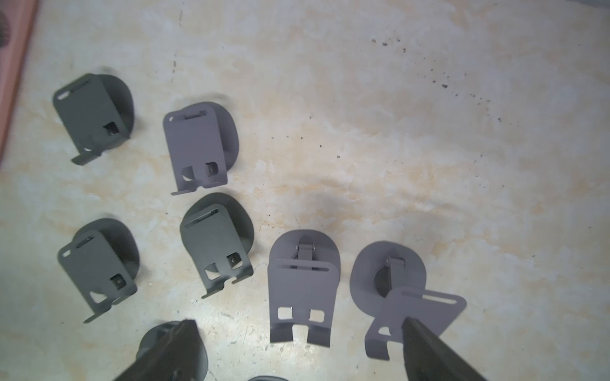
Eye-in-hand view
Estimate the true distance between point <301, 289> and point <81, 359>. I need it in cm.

It comes to 30.9 cm.

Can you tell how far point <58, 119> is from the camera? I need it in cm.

Roughly 25.4 cm from the viewpoint.

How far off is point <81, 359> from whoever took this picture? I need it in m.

It's about 0.264 m away.

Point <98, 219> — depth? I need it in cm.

Depth: 25.7 cm.

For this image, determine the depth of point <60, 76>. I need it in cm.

About 25.2 cm.

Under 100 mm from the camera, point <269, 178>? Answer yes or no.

no

